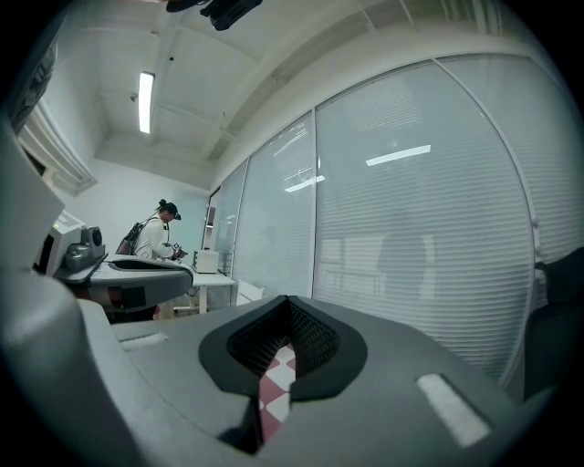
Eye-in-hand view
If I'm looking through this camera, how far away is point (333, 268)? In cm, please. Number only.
67.6

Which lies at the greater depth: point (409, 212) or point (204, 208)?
point (204, 208)

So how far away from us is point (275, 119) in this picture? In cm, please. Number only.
138.9

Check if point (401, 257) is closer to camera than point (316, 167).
Yep.

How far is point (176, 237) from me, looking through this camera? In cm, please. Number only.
242.7

